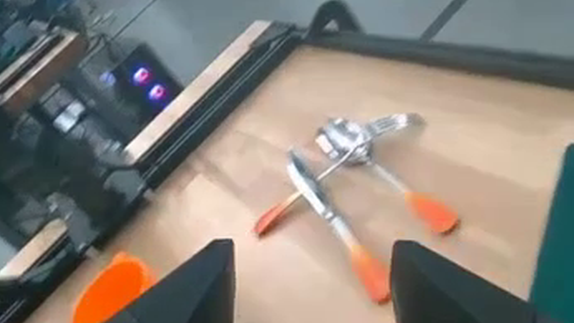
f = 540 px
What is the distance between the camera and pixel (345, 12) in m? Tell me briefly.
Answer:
Roughly 0.753 metres from the viewpoint.
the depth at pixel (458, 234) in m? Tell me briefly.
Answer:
Maybe 0.420 metres.
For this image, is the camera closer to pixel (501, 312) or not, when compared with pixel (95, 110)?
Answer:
Yep
